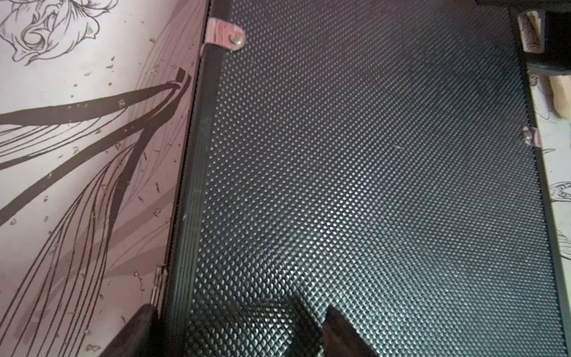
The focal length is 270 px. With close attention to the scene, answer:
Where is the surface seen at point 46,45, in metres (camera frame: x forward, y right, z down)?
(0.123, -0.128, -0.067)

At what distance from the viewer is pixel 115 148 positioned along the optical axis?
13.2cm

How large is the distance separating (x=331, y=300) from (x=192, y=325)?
2.03 inches

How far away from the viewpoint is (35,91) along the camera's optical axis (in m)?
0.118

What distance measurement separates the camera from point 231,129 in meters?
0.099

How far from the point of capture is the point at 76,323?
4.44 inches

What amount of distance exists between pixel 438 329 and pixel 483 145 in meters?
0.095

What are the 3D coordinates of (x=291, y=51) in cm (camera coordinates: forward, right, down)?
(11.7, 0.2, -5.2)

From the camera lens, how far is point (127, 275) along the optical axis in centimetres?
12.6

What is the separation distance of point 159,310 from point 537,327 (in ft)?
0.570

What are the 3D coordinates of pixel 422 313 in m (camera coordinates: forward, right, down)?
(0.123, 0.054, 0.052)

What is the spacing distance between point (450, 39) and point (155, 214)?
188mm

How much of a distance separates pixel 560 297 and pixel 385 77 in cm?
13.8

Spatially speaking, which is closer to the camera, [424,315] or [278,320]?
[278,320]

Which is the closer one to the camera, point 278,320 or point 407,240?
point 278,320

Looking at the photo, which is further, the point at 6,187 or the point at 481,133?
the point at 481,133

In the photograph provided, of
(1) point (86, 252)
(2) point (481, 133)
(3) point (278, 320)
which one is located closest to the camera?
(3) point (278, 320)

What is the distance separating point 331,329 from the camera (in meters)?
0.092

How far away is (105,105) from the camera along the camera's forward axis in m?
0.133

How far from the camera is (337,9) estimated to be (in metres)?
0.133

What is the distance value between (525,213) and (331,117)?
4.85 inches

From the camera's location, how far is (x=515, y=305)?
0.148 metres

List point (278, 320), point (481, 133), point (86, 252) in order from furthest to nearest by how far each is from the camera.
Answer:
point (481, 133) → point (86, 252) → point (278, 320)
